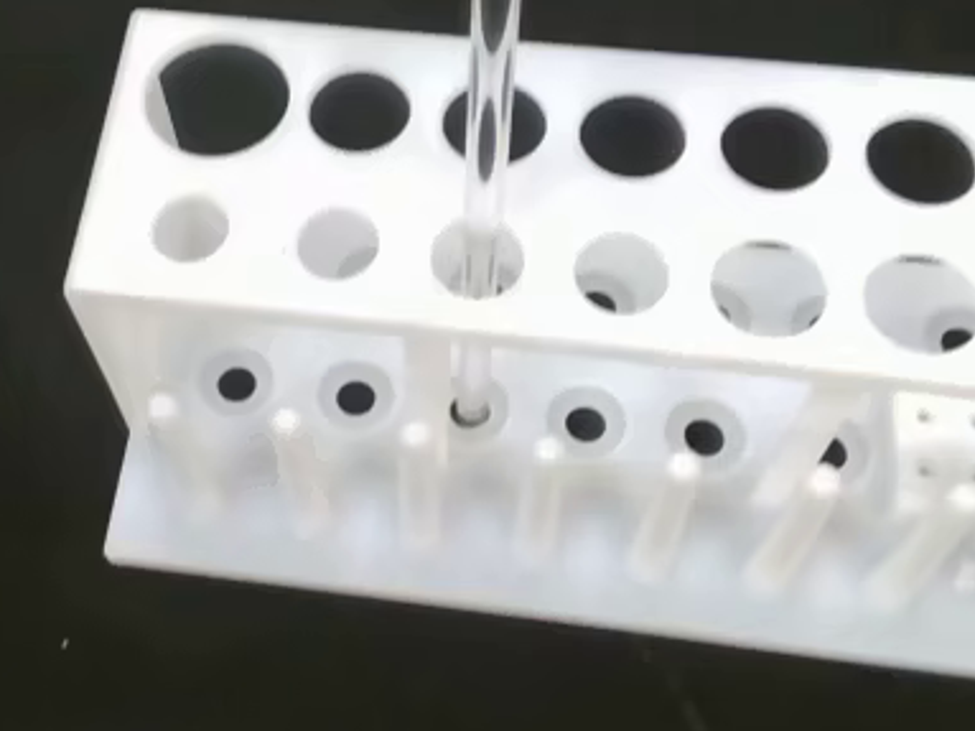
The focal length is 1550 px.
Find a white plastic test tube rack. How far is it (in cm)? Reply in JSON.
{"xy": [698, 416], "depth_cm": 38.0}
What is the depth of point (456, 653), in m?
0.36
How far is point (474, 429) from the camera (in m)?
0.38
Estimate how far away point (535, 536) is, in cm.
35.0
